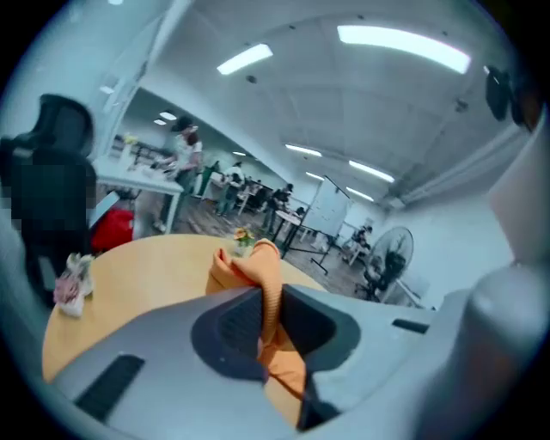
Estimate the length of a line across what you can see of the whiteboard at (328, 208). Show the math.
Real span: about 82.6 cm
Endpoints: (318, 230), (338, 188)
Span in the image = sqrt((338 - 318)^2 + (230 - 188)^2) = 47 px
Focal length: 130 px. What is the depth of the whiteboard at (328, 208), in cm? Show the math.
Distance from the camera = focal length * real span / span in the image = 130 * 82.6 / 47 = 228.5 cm
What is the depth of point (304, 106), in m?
2.729
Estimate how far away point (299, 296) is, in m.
0.080
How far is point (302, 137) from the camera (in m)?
4.218
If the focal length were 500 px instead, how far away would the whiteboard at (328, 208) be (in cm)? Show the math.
Distance from the camera = focal length * real span / span in the image = 500 * 82.6 / 47 = 878.7 cm
